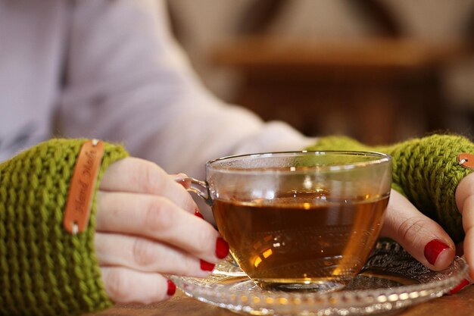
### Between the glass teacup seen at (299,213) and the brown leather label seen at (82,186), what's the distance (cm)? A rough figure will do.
11

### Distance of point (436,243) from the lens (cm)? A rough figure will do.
51

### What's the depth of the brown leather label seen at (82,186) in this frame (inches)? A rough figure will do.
18

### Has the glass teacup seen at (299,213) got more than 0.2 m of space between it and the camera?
Yes.

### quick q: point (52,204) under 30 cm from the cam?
No.

